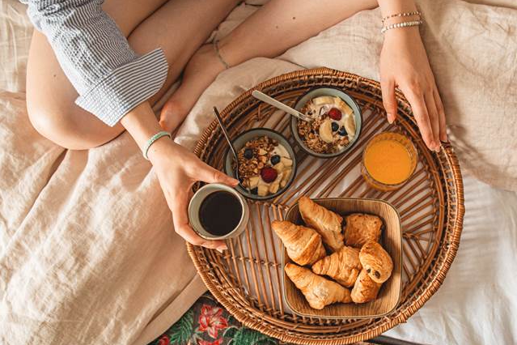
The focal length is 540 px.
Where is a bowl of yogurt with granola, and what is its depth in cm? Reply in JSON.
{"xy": [261, 163], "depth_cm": 84.4}
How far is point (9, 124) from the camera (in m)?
0.88
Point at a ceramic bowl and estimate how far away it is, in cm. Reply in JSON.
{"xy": [328, 94], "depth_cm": 86.1}
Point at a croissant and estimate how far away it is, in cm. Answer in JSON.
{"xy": [316, 287], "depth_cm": 77.2}
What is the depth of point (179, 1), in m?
0.94
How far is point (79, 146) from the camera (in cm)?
87.8
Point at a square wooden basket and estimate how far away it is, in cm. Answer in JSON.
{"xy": [388, 244], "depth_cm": 80.4}
